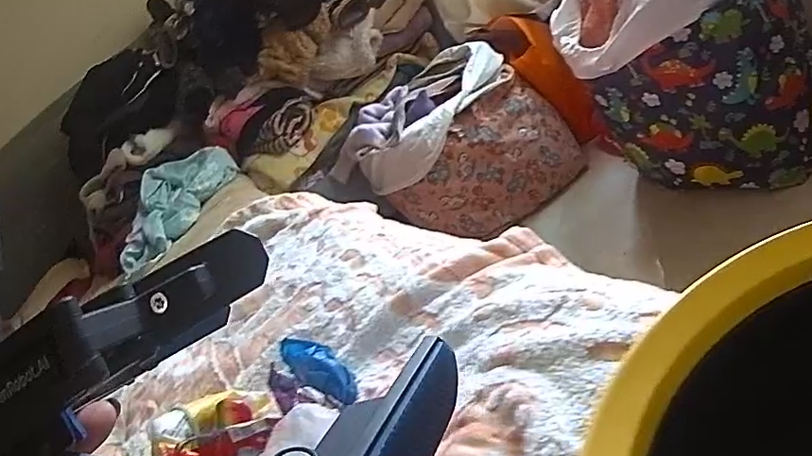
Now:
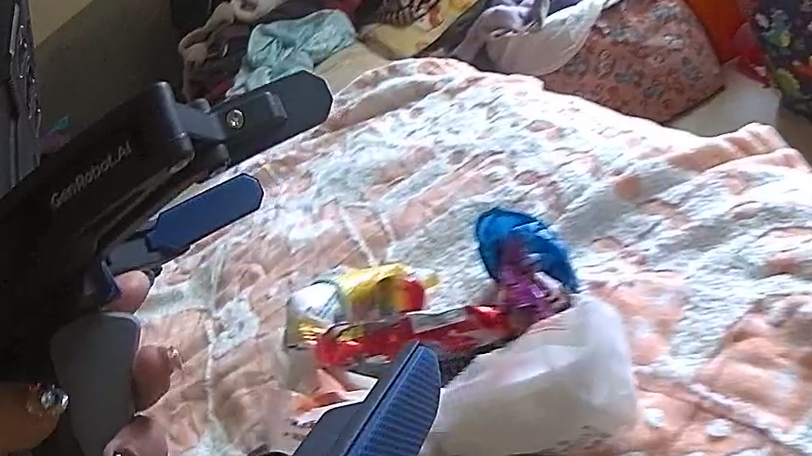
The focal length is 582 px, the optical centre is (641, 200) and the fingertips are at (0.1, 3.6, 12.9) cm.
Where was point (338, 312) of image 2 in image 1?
[188, 431]
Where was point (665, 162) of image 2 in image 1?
[429, 278]
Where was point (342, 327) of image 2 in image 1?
[184, 442]
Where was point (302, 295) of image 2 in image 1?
[160, 421]
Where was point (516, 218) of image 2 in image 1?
[301, 345]
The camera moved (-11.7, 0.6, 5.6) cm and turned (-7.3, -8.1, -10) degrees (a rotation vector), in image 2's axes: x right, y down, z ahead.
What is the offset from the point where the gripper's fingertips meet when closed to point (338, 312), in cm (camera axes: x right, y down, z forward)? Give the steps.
Match in image 1: (188, 431)
Lens distortion: too large to triangulate
Depth by eye ≈ 26.6 cm
Right of the camera ≈ -15.6 cm
Down from the camera ≈ 5.7 cm
Offset = (right, down, depth) - fingertips = (-15.6, 5.7, 26.6) - (0.1, 3.6, 12.9) = (-15.7, 2.1, 13.7) cm
Between the fingers? no
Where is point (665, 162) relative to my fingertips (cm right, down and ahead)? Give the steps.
Match in image 1: (429, 278)
Lens distortion: too large to triangulate
Depth by eye ≈ 37.5 cm
Right of the camera = (x - centre x) · depth / focal length = (665 - 641) · 37.5 / 582 = 1.5 cm
Down from the camera = (y - centre y) · depth / focal length = (162 - 200) · 37.5 / 582 = -2.4 cm
Offset = (right, down, depth) - fingertips = (1.5, -2.4, 37.5) - (0.1, 3.6, 12.9) = (1.4, -6.0, 24.6) cm
Between the fingers? no
